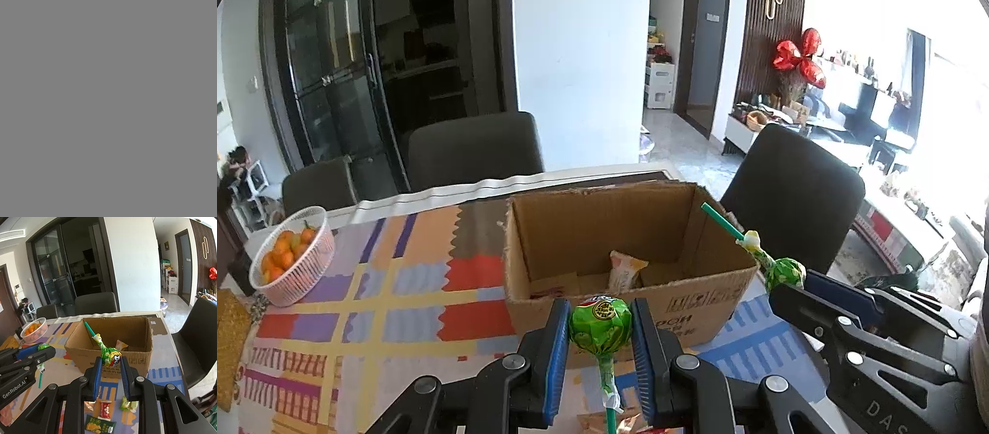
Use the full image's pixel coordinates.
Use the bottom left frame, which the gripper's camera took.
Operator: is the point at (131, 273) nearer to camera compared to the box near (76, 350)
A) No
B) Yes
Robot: A
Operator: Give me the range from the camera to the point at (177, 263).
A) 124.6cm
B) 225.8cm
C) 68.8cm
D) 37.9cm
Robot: B
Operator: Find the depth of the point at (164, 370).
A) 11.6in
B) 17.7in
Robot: A
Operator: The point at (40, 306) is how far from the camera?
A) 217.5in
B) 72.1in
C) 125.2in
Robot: B
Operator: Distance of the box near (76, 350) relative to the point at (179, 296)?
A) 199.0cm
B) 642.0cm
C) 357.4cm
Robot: C
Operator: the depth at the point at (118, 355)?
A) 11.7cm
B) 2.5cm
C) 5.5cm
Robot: A
